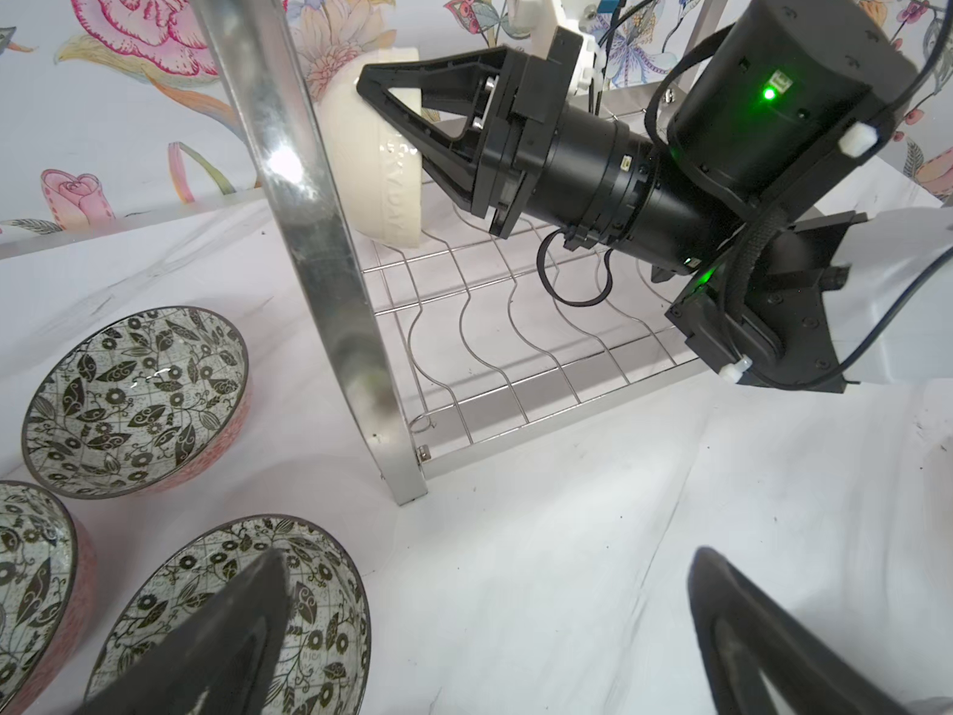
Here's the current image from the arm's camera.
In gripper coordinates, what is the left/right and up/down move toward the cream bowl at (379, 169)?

6.0 centimetres left, then 6.5 centimetres up

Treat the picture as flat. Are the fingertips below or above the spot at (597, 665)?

above

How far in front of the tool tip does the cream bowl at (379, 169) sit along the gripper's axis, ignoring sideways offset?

18.9 centimetres

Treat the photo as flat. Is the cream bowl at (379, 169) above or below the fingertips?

above

